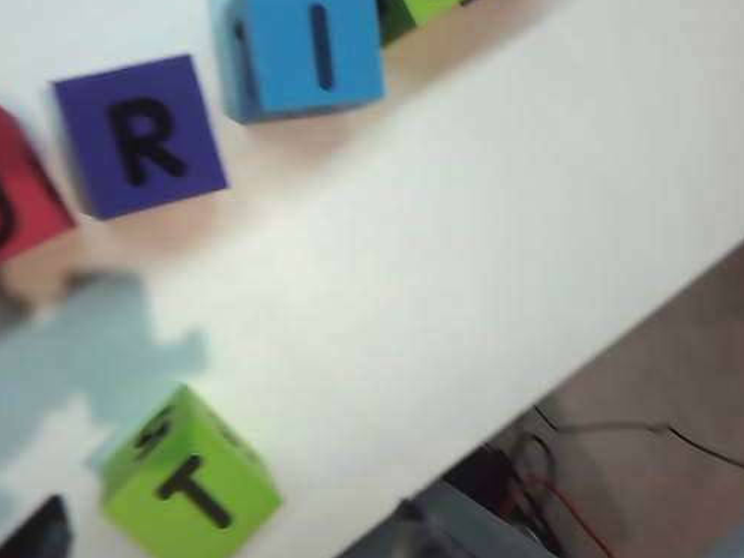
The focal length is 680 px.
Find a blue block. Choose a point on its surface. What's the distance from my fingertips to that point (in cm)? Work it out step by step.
Where the fingertips would meet: at (229, 523), depth ≈ 9.5 cm
Blue block: at (138, 125), depth ≈ 24.3 cm
Forward = object depth - fingertip depth = 24.3 - 9.5 = 14.8 cm
Right of the fingertips ≈ -4.7 cm
Down from the fingertips ≈ -8.3 cm
Distance = √(forward² + right² + down²) = √(14.8² + (-4.7)² + (-8.3)²) = 17.6 cm
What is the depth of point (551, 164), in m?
0.339
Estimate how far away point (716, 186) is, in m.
0.362
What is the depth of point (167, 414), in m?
0.285
